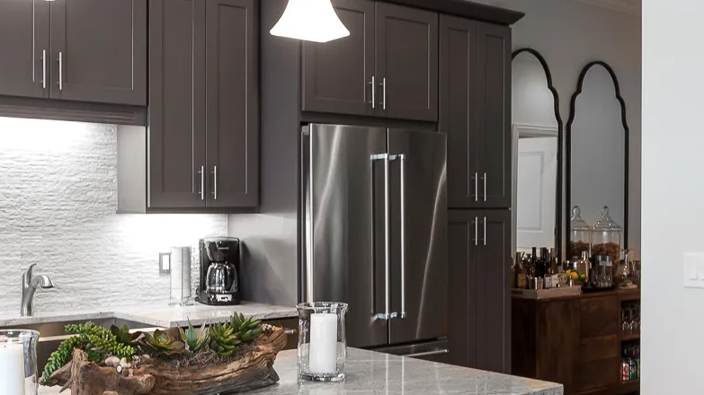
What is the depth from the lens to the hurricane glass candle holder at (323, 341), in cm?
256.4
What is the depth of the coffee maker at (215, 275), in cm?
472.3
